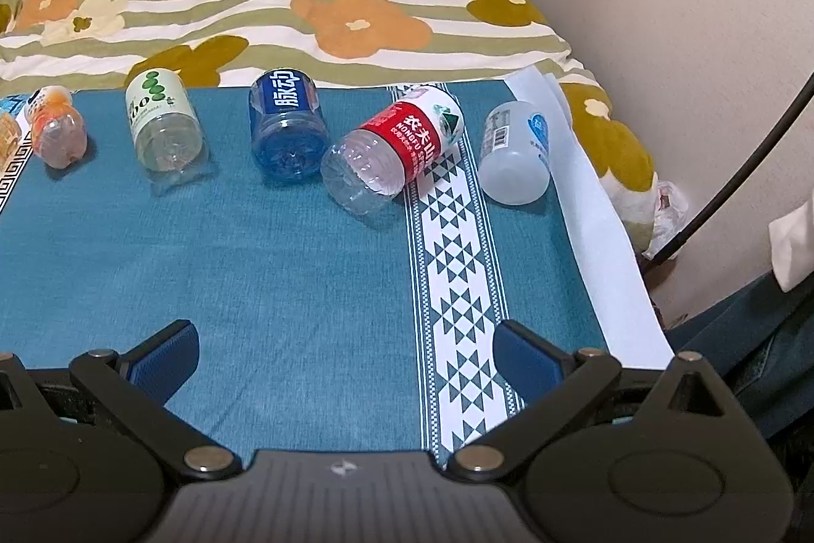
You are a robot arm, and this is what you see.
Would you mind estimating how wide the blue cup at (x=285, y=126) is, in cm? about 6.2 centimeters
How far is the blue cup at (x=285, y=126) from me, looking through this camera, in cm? about 34.9 centimeters
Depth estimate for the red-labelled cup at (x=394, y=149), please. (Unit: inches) about 13.4 inches
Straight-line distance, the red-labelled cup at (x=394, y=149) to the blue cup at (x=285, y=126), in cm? about 8.6 centimeters
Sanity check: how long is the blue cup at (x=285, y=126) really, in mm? about 102 millimeters
